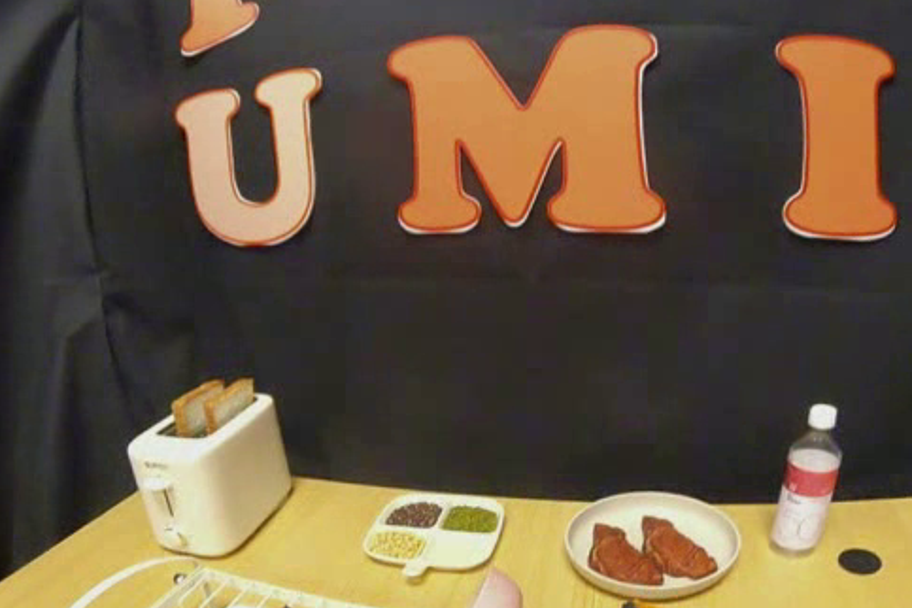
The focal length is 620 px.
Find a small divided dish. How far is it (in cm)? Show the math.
Location: (437, 531)
Endpoints: (365, 537), (501, 537)
Apparent span = 501 − 365 = 136 px
Physical span ≈ 15.4 cm
Depth = focal length × physical span ÷ apparent span = 620 × 15.4 ÷ 136 = 70.2 cm
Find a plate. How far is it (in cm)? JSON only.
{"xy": [654, 580], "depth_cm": 55.1}
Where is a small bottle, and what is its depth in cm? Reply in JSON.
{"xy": [807, 478], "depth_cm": 54.6}
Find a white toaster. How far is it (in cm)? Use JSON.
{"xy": [210, 480], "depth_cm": 60.8}
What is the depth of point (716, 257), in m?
0.677
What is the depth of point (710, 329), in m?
0.707
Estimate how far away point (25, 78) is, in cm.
76.3
